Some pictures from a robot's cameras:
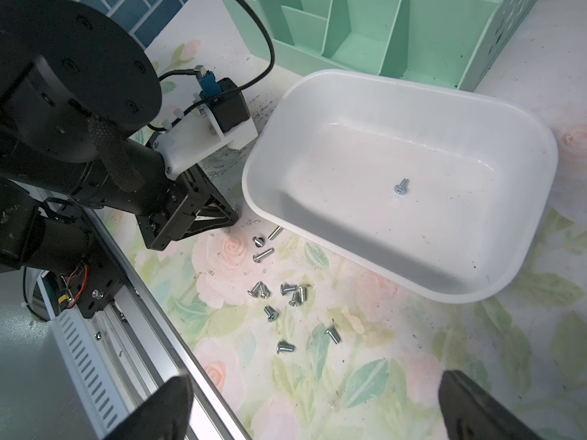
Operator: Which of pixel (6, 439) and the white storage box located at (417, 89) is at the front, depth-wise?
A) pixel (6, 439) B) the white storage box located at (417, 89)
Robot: B)
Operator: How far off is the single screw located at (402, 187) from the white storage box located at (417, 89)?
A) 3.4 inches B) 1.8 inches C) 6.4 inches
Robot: A)
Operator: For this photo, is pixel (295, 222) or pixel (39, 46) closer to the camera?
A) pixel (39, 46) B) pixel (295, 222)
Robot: A)
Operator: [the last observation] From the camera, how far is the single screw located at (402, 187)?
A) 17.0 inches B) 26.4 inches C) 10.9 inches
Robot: C)
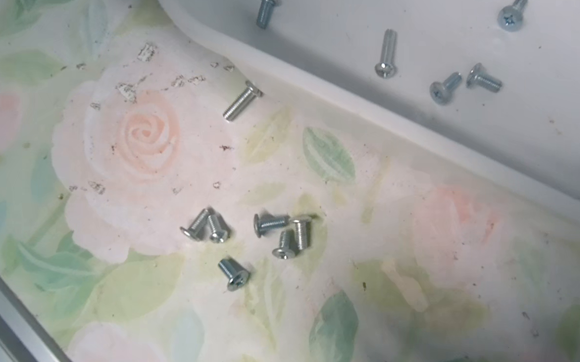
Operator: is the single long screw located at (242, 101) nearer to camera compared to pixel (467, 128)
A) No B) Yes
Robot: A)
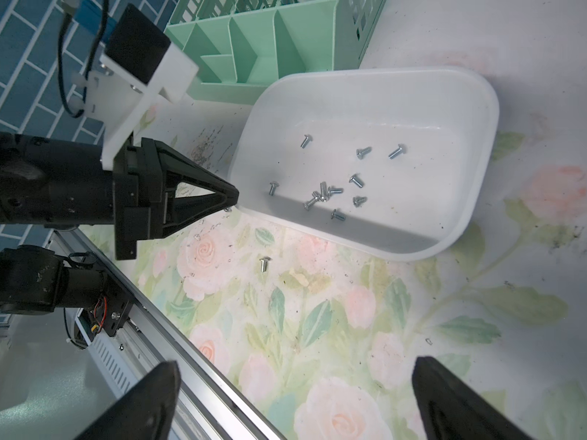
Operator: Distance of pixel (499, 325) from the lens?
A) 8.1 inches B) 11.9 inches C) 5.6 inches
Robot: A)
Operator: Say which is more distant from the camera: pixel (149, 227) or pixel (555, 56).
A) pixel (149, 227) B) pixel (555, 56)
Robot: B)
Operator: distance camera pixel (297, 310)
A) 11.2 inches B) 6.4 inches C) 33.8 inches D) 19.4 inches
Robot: A)
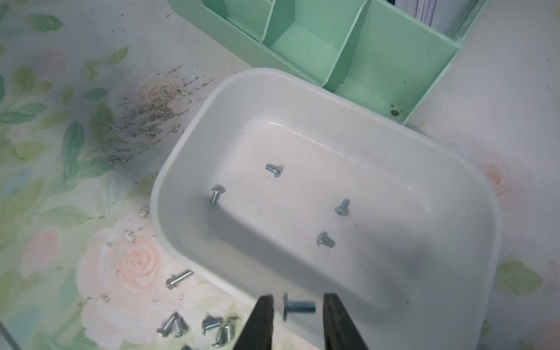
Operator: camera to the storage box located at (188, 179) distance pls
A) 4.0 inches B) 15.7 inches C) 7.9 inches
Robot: C)
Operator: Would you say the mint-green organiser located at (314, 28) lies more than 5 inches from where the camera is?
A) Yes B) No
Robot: A)
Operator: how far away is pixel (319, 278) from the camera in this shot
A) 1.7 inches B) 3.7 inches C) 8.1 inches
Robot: C)
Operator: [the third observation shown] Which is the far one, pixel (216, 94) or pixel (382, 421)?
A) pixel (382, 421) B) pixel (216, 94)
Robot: B)
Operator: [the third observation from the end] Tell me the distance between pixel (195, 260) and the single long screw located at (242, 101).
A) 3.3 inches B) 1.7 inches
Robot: A)
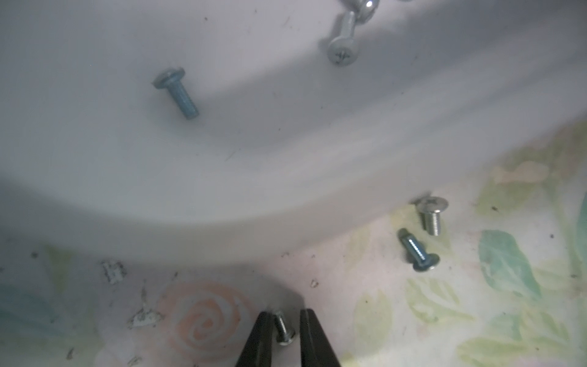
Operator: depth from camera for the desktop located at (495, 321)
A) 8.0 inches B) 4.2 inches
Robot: B)
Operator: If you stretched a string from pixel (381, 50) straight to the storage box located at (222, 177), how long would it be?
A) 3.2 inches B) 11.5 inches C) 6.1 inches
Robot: A)
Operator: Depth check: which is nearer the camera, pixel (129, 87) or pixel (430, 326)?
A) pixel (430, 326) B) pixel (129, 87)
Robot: B)
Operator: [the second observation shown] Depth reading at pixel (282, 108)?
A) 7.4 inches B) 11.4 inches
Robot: A)
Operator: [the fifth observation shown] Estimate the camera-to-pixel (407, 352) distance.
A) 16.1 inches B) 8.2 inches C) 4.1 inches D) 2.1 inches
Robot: C)
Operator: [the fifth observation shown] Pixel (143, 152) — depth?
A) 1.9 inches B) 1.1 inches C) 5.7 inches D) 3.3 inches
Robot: D)
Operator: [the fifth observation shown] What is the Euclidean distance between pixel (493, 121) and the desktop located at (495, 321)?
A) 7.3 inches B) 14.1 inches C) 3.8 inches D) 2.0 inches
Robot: C)
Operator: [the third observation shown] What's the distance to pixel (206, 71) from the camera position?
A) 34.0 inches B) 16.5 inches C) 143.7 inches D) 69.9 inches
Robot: B)
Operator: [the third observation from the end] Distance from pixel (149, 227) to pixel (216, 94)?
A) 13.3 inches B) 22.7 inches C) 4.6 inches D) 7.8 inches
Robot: A)
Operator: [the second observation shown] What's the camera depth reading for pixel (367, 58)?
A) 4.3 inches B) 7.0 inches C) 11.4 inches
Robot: B)
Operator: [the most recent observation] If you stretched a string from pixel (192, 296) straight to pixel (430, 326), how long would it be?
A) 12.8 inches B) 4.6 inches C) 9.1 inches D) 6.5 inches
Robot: B)
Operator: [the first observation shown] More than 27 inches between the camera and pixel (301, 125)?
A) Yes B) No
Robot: B)
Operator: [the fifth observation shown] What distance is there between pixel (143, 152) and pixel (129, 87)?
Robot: 0.9 inches.
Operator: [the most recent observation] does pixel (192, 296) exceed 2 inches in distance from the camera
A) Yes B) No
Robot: A)
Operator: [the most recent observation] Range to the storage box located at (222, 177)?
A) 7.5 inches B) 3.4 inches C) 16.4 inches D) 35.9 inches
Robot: B)
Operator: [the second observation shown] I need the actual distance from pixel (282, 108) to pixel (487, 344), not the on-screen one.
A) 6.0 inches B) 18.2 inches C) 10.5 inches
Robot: A)
